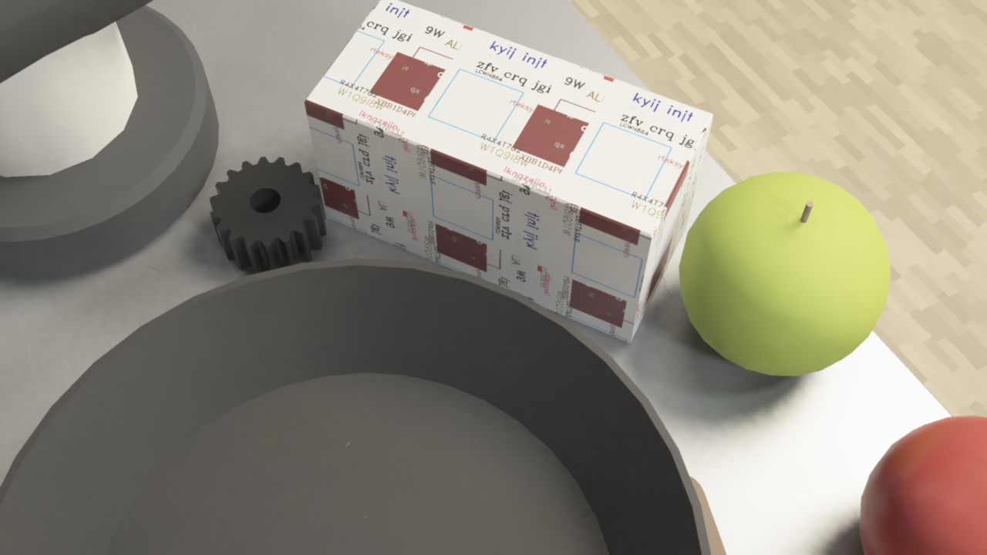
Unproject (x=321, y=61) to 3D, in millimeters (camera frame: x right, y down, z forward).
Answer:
(-81, -102, 562)

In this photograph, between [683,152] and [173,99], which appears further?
[173,99]

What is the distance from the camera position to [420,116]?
44.4cm

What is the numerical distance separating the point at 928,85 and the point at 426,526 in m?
1.428

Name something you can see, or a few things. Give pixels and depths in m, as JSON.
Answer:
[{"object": "box", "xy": [506, 163], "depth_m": 0.433}]

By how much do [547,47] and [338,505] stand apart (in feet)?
0.805

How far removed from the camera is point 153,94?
1.658ft

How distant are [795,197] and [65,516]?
0.283 m

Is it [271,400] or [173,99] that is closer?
[271,400]

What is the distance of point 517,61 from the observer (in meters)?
0.459

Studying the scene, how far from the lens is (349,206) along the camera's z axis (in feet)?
1.632

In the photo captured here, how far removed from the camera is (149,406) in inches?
17.30

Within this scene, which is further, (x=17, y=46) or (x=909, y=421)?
(x=909, y=421)

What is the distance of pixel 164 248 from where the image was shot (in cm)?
50.6

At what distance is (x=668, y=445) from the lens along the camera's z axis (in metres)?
0.408

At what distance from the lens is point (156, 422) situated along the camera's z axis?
44.3cm

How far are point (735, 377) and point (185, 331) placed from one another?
0.699 ft

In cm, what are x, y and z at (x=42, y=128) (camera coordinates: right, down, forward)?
(-17.4, -5.8, 46.2)
